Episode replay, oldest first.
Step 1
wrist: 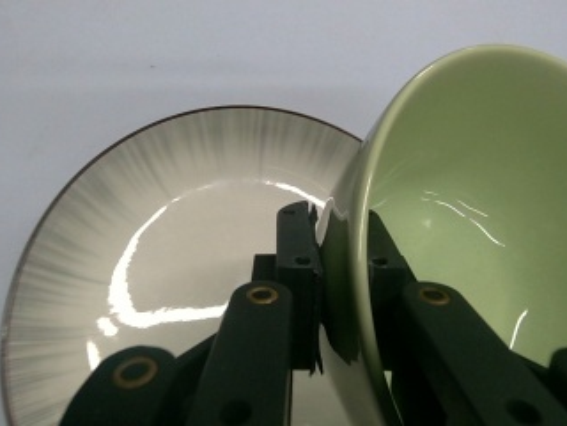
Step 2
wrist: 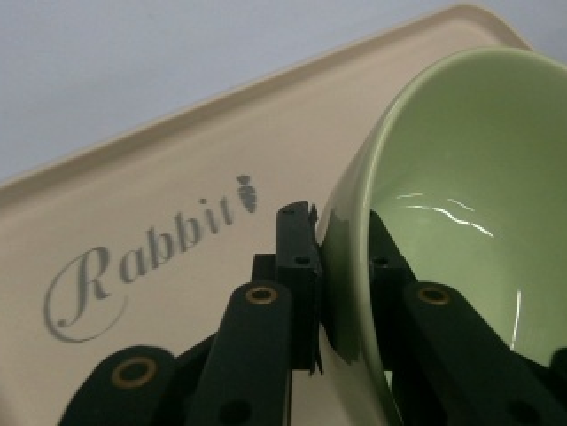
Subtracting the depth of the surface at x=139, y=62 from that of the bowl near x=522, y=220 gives -2.9 inches.
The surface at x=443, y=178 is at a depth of 5.1 inches.
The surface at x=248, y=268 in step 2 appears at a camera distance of 6.6 inches.
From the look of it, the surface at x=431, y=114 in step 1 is 4.0 inches from the camera.
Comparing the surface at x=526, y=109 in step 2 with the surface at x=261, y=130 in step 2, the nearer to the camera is the surface at x=526, y=109 in step 2.
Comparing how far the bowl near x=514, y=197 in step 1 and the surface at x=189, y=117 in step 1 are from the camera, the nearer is the bowl near x=514, y=197 in step 1.
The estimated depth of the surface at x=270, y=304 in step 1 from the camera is 2.7 inches.
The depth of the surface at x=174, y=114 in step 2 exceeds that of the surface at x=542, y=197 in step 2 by 2.4 inches.
